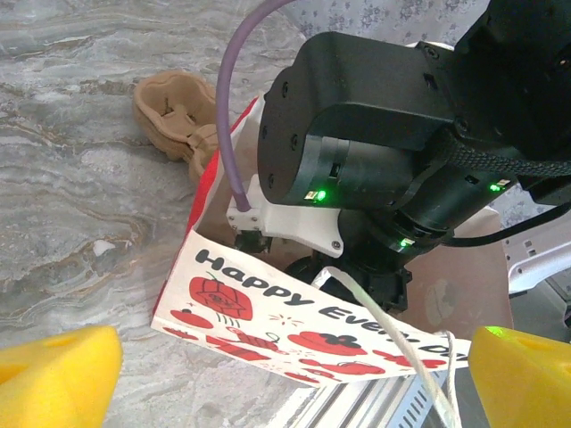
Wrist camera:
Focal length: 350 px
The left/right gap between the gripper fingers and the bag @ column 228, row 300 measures 0.042 m to the left.
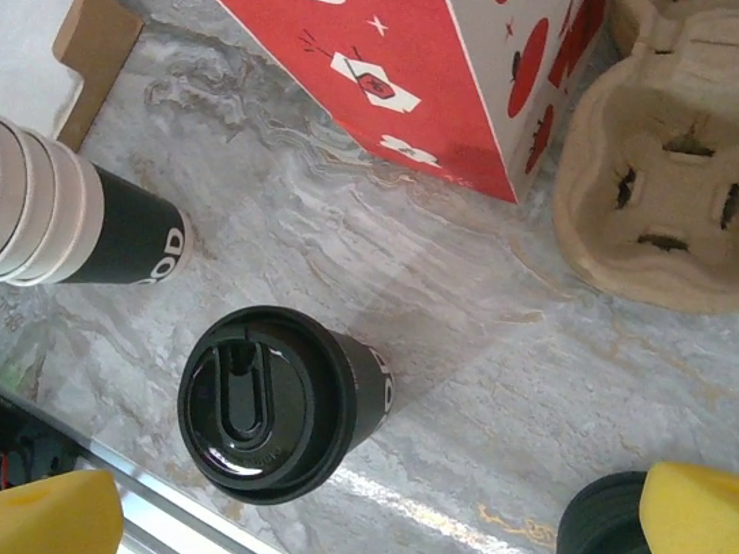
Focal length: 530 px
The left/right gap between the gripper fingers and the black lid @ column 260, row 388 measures 0.050 m to the left.
